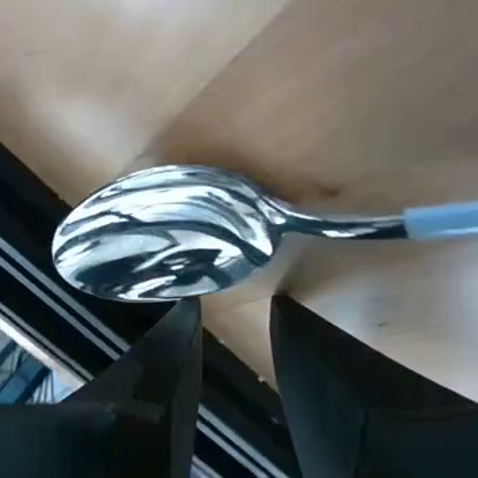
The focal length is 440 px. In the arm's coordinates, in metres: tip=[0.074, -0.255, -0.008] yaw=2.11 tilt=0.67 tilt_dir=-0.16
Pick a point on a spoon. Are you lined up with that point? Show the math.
Spoon: pixel (173, 234)
Going straight down, the gripper lands at: (253, 271)
Error right in the image: about -0.012 m
Error up in the image: about 0.029 m
Image right, in the arm's axes = (cos(yaw), sin(yaw)) = (cos(2.11), sin(2.11)) = (-0.513, 0.858)
Image up, in the arm's axes = (-sin(yaw), cos(yaw)) = (-0.858, -0.513)
Move = error right * image right + error up * image up = -0.012 * (-0.513, 0.858) + 0.029 * (-0.858, -0.513) = (-0.019, -0.025) m
New position = tip + move = (0.074, -0.255) + (-0.019, -0.025) = (0.055, -0.280) m
Length of the move = sqrt((-0.019)^2 + (-0.025)^2) = 0.031 m
Lined up (within 0.02 m)? 0.031 >= 0.02, so no
